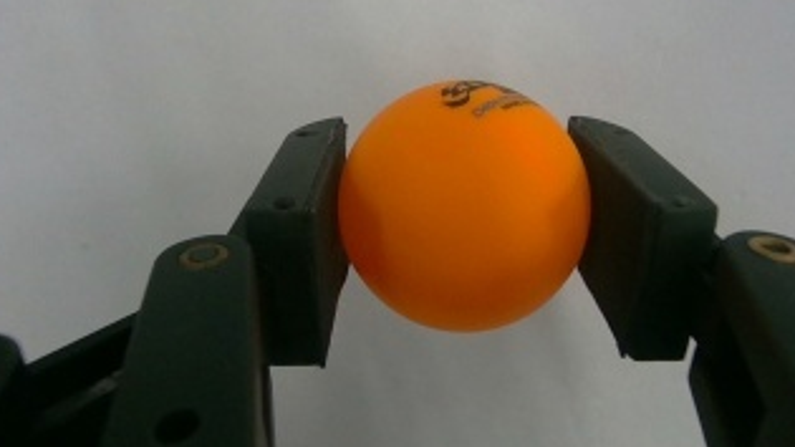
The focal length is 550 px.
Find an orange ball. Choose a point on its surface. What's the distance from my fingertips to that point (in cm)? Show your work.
Where the fingertips would meet: pixel (461, 205), depth ≈ 11.2 cm
Orange ball: pixel (465, 190), depth ≈ 8.5 cm
Ahead = object depth - fingertip depth = 8.5 - 11.2 = -2.7 cm
Right of the fingertips ≈ -0.1 cm
Down from the fingertips ≈ -0.4 cm
Total distance = √(ahead² + right² + down²) = √((-2.7)² + (-0.1)² + (-0.4)²) = 2.7 cm
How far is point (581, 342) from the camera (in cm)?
14.5
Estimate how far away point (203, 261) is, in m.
0.072
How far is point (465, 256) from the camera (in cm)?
8.4
